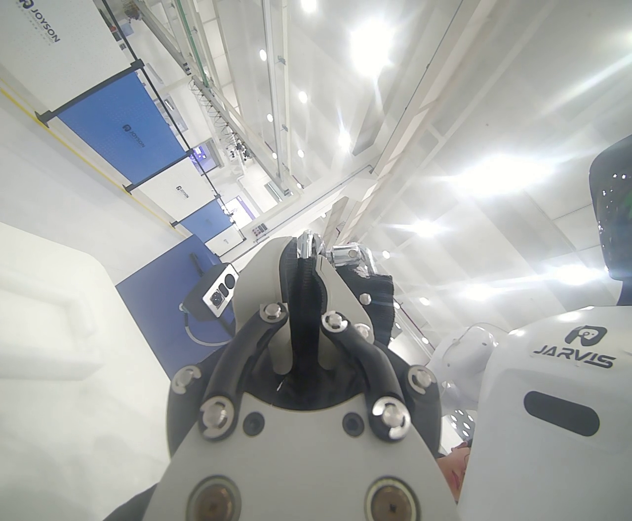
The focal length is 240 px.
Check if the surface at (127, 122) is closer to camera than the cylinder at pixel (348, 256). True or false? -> False.
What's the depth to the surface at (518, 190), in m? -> 2.818 meters.
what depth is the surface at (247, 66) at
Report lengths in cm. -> 517.5 centimeters.
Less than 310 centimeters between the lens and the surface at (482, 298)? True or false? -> False.
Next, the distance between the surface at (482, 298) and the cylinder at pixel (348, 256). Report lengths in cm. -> 544.3 centimeters.
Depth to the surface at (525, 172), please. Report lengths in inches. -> 95.4 inches.
